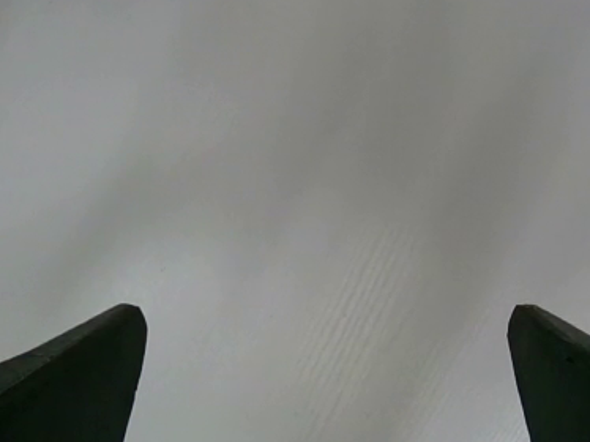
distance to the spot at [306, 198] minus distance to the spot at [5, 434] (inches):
13.4
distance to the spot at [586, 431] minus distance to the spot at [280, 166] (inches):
-13.3
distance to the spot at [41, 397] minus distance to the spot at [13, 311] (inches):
-15.7
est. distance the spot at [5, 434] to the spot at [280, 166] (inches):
14.1
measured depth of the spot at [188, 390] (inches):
17.5
